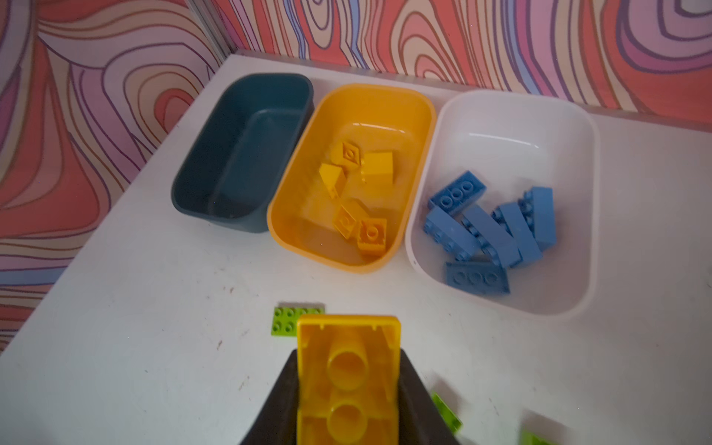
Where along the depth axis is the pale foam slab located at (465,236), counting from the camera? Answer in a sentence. The camera can't see the pale foam slab from here.
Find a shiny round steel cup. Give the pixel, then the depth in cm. I don't see any shiny round steel cup in this image.
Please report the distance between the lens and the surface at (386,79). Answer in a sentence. The surface at (386,79) lies at roughly 47 centimeters from the camera.
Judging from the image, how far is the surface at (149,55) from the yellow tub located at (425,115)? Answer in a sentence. The segment joining the surface at (149,55) and the yellow tub located at (425,115) has a length of 54 centimeters.
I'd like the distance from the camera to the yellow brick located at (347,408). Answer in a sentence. From the lens, the yellow brick located at (347,408) is about 8 centimeters away.
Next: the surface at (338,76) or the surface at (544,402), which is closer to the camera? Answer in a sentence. Of the surface at (338,76) and the surface at (544,402), nearest the camera position is the surface at (544,402).
